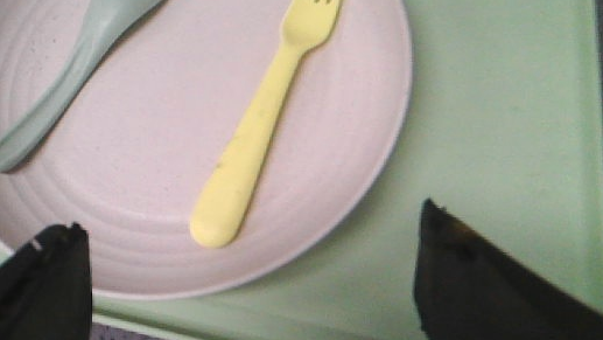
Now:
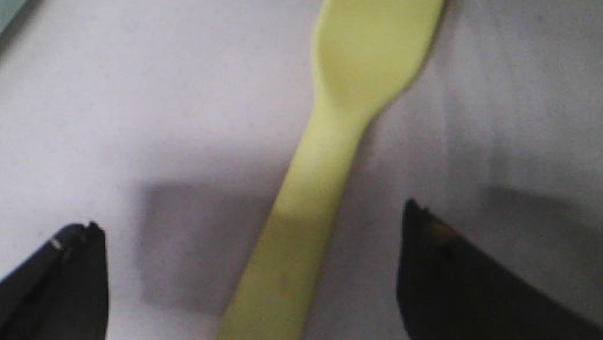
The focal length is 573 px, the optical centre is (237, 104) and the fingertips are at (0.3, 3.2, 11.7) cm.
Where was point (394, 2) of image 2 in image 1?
[316, 12]
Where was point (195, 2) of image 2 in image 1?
[228, 14]
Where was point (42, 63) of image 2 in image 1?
[153, 36]
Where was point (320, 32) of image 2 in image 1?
[283, 19]
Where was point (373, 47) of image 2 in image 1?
[306, 25]
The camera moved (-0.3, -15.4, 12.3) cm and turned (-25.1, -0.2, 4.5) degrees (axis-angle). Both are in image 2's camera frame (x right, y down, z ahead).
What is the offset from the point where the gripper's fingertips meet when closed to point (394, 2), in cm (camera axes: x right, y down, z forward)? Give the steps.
Same point in image 1: (316, 12)
Lens distortion: small
Corrected for the turn = (316, 12) rotated by (25.1, 0.2, -4.5) degrees = (314, -294)
Disparity in y = -294 − 2 = -296 px
Pixels from centre = -294 − 104 = -398 px
Depth = (focal length × move down − pixels from centre × move ahead) / disparity = (573 × (-15.4) − (-398) × 12.3) / (-296) = (-8824.2 − (-4895.4)) / (-296) = -3928.8 / (-296) = 13.3 cm
Right of the camera = (x − centre x) × depth / focal length = (394 − 237) × 13.3 / 573 = 3.6 cm
Down from the camera = (y − centre y) × depth / focal length = (2 − 104) × 13.3 / 573 = -2.4 cm
Offset = (right, down, depth) − fingertips = (3.6, -2.4, 13.3) − (0.3, 3.2, 11.7) = (3.3, -5.6, 1.6) cm
Would closing now pinch that exact spot? no
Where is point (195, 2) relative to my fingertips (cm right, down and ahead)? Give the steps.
Same point in image 1: (228, 14)
Lens distortion: small
Corrected for the turn = (228, 14) rotated by (25.1, 0.2, -4.5) degrees = (209, -281)
Disparity in y = -281 − 2 = -283 px
Pixels from centre = -281 − 104 = -385 px
Depth = (focal length × move down − pixels from centre × move ahead) / disparity = (573 × (-15.4) − (-385) × 12.3) / (-283) = (-8824.2 − (-4735.5)) / (-283) = -4088.7 / (-283) = 14.4 cm
Right of the camera = (x − centre x) × depth / focal length = (195 − 237) × 14.4 / 573 = -1.1 cm
Down from the camera = (y − centre y) × depth / focal length = (2 − 104) × 14.4 / 573 = -2.6 cm
Offset = (right, down, depth) − fingertips = (-1.1, -2.6, 14.4) − (0.3, 3.2, 11.7) = (-1.4, -5.8, 2.7) cm
Would closing now pinch that exact spot? no
